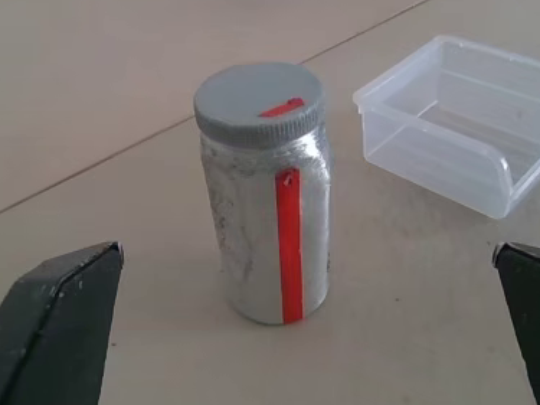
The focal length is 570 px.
Checking the spot at pixel [271, 71] against the spot at pixel [457, 126], the one with less depth is the spot at pixel [271, 71].
The spot at pixel [411, 264] appears at a camera distance of 28.8cm.
A string stretched from the spot at pixel [457, 126] to the spot at pixel [324, 277] would measure 16.7cm.
The camera is separated from the spot at pixel [58, 340] by 7.1cm.
